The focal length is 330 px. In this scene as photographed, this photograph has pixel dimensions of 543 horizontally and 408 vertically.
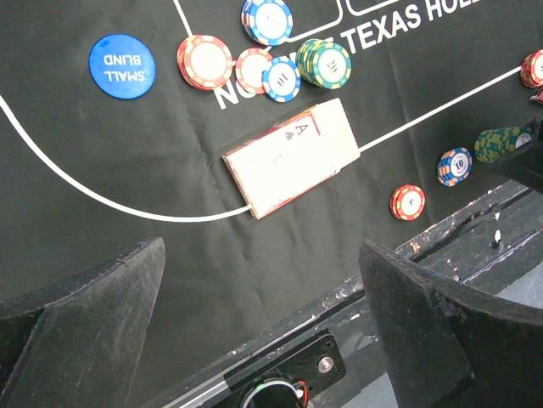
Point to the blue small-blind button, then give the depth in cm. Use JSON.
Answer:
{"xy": [123, 65], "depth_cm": 26.3}

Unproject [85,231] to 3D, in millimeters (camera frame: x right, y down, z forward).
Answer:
(-153, 21, 280)

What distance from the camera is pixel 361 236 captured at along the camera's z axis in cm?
37.7

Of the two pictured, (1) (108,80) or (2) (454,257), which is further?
(2) (454,257)

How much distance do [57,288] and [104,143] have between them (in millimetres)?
212

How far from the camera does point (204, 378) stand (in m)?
0.349

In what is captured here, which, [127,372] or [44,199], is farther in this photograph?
[44,199]

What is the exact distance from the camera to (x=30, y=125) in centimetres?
25.3

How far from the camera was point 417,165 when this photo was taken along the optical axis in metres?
0.385

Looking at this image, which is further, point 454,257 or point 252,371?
point 454,257

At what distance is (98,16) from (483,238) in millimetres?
509

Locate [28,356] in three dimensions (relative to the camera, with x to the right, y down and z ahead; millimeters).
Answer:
(-48, 30, 66)

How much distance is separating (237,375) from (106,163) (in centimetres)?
25.6

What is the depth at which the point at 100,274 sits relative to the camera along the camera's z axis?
0.100 metres

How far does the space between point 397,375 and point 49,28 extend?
0.311 m

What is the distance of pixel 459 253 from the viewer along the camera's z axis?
1.451 ft

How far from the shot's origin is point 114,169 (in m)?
0.279

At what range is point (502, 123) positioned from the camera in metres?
0.420
